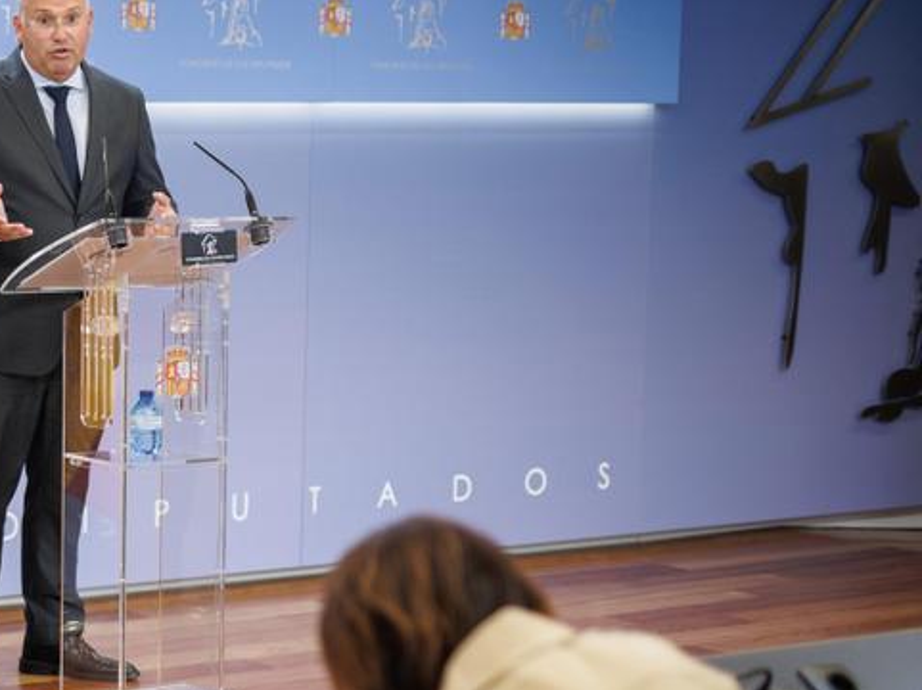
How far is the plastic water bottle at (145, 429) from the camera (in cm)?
986.8
